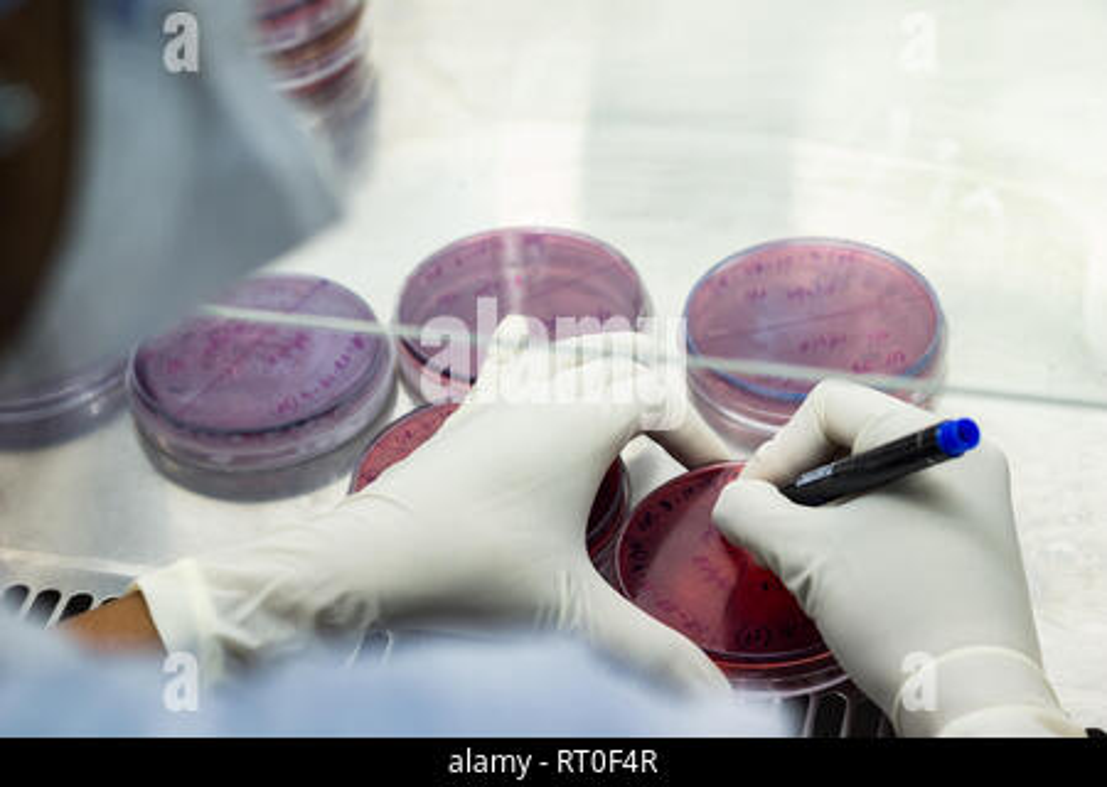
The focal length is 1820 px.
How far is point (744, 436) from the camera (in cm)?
65.9
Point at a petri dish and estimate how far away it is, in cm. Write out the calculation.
Pixel: (429, 426)
Opposite edges: (377, 436), (621, 520)
Size in pixels = √((621 − 377)² + (520 − 436)²) = 258 px
Actual size ≈ 9.2 cm
Depth = focal length × actual size / size in pixels = 1820 × 9.2 / 258 = 64.9 cm
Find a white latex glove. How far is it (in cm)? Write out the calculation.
Pixel: (463, 525)
Opposite edges: (163, 638), (709, 431)
Size in pixels = √((709 − 163)² + (638 − 431)²) = 584 px
Actual size ≈ 19.0 cm
Depth = focal length × actual size / size in pixels = 1820 × 19.0 / 584 = 59.2 cm
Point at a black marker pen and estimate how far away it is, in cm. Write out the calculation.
Pixel: (884, 463)
Opposite edges: (788, 498), (977, 429)
Size in pixels = √((977 − 788)² + (498 − 429)²) = 201 px
Actual size ≈ 6.3 cm
Depth = focal length × actual size / size in pixels = 1820 × 6.3 / 201 = 57.0 cm
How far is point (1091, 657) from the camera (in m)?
0.594
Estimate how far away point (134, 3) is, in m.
0.427
